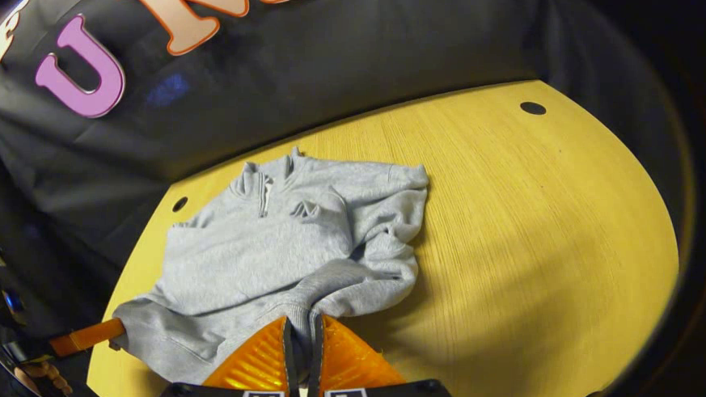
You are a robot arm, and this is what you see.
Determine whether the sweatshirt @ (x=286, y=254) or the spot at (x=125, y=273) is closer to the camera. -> the sweatshirt @ (x=286, y=254)
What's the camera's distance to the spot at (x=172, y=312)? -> around 10.1 in
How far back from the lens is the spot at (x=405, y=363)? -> around 7.8 in
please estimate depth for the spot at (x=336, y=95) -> around 19.3 in
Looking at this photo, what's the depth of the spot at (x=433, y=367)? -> around 7.4 in
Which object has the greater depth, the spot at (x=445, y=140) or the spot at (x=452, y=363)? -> the spot at (x=445, y=140)
